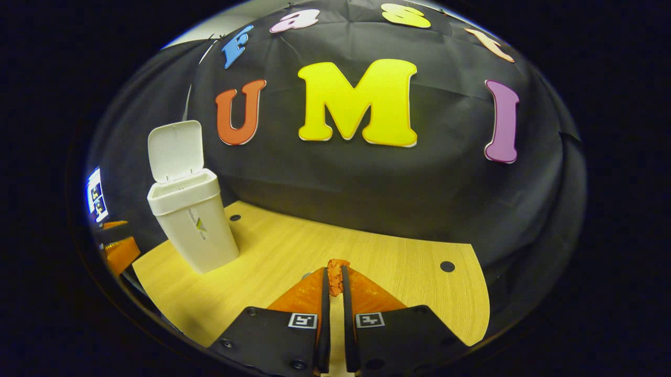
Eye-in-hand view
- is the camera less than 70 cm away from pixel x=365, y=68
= Yes
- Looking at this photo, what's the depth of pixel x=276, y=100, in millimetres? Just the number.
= 458
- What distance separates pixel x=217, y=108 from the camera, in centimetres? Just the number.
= 52.8
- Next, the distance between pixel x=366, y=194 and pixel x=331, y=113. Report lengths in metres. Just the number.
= 0.295
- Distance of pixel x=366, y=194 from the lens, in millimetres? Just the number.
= 512
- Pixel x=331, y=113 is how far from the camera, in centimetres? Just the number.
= 42.3
